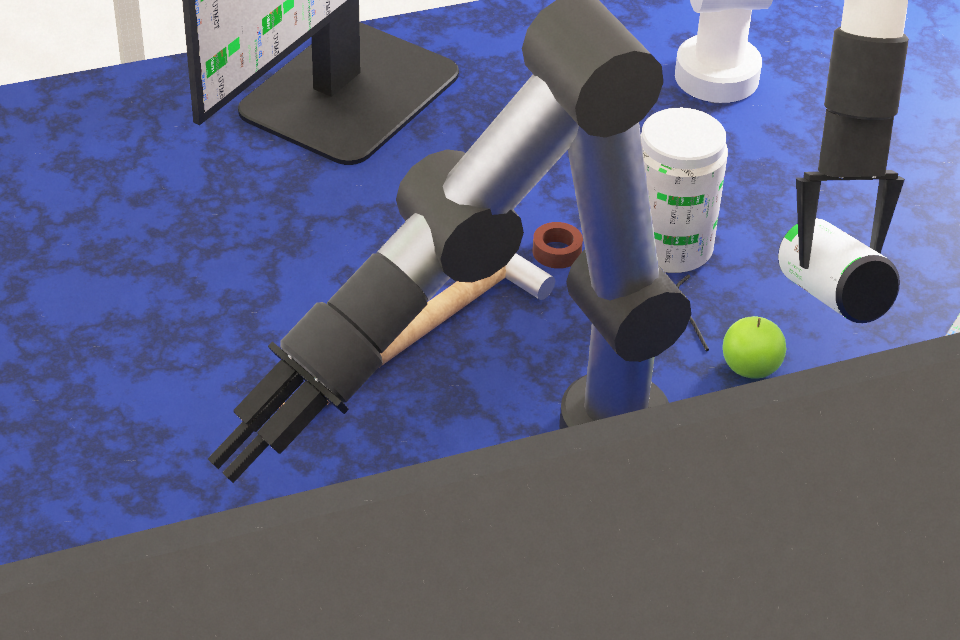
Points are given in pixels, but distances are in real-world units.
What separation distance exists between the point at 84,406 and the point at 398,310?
390mm

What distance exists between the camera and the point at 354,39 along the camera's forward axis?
2136 mm

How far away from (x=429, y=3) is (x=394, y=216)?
6.113ft

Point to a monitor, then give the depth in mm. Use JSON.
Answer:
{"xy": [318, 85], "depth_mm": 2145}

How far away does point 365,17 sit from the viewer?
3764 millimetres

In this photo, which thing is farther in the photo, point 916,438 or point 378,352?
point 378,352

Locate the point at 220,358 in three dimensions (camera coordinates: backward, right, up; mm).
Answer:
(-1856, -249, -37)

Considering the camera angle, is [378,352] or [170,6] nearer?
[378,352]

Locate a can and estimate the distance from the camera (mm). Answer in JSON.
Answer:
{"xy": [842, 273], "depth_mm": 1754}

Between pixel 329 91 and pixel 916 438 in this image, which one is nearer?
pixel 916 438

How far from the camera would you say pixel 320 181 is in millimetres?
2053

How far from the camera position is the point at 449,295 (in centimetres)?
189.2

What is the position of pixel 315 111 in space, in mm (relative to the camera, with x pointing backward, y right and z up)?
(-2124, -181, 229)

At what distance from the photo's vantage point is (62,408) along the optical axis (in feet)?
5.911

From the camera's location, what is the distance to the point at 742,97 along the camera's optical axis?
217.1cm

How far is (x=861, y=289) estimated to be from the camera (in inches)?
69.35

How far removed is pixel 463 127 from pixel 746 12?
33.4 centimetres

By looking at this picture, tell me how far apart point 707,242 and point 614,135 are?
470mm

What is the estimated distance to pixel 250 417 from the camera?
5.172 feet
